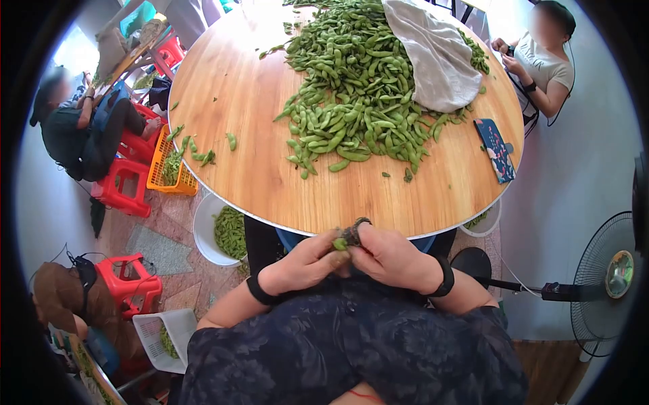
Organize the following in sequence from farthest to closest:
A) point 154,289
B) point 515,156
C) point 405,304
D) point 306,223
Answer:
point 154,289 > point 515,156 > point 306,223 > point 405,304

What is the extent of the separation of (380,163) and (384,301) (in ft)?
0.759

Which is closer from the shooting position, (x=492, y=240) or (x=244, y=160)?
(x=244, y=160)

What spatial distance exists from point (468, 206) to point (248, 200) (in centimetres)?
41.7

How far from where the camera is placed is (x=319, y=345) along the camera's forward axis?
0.186 metres

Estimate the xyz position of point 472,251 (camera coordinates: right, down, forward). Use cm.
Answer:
(87.9, 29.2, 106.8)

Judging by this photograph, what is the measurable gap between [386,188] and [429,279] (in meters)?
0.173

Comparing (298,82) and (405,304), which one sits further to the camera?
(298,82)

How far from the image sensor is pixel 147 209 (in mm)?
1071

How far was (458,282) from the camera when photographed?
26.0 cm

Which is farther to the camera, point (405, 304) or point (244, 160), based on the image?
point (244, 160)

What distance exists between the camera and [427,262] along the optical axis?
0.251 m

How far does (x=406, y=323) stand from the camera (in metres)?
0.208

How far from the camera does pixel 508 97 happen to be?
0.416 metres

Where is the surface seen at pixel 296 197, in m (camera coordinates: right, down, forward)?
(-0.061, -0.013, 0.346)

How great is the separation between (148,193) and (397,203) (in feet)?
5.607

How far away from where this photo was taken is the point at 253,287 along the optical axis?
0.900 ft

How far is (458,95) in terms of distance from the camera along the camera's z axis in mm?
361

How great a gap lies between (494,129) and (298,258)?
20.74 inches

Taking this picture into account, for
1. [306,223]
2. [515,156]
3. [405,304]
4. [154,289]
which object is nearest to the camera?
[405,304]

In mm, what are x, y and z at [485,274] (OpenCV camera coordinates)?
(998, 454, 1021)

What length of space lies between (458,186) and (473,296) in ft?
0.691

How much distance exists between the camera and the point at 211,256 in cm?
69.7
